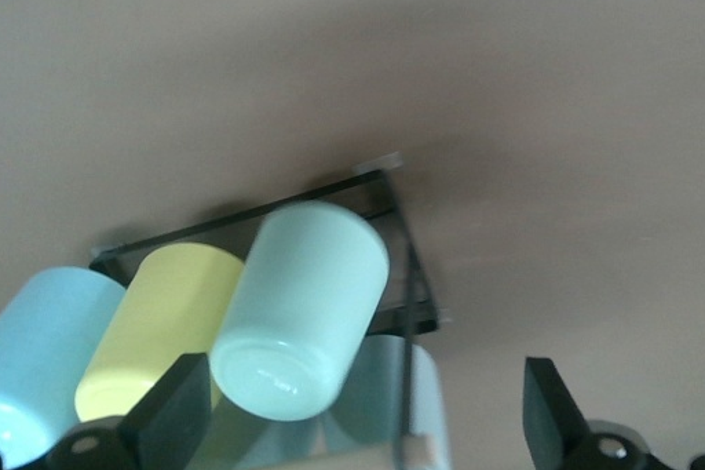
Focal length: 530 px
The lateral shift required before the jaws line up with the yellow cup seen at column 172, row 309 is ten centimetres left.
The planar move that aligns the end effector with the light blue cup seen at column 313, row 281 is three centimetres left and zero centimetres up.
